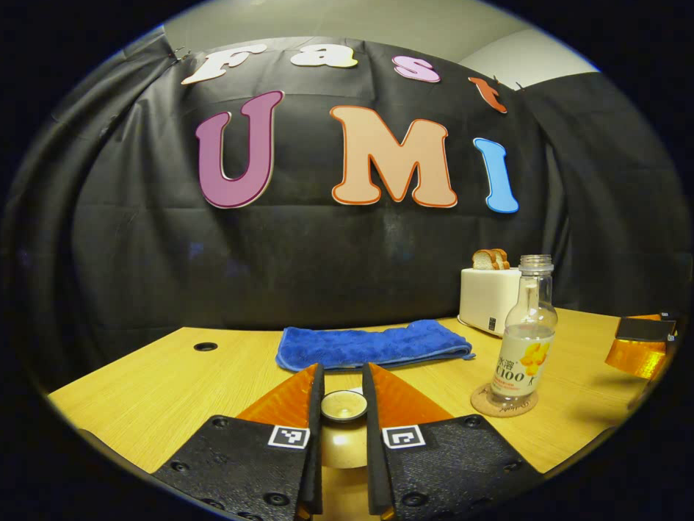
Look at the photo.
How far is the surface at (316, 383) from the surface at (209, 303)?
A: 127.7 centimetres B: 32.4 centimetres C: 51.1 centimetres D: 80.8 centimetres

C

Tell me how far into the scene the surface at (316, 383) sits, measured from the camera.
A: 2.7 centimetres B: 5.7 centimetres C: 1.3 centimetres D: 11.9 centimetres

D

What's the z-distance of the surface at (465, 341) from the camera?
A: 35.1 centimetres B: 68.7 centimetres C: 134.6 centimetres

A

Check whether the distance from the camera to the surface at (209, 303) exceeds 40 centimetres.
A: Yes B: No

A

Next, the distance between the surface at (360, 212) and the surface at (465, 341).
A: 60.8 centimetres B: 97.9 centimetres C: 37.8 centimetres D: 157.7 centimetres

C

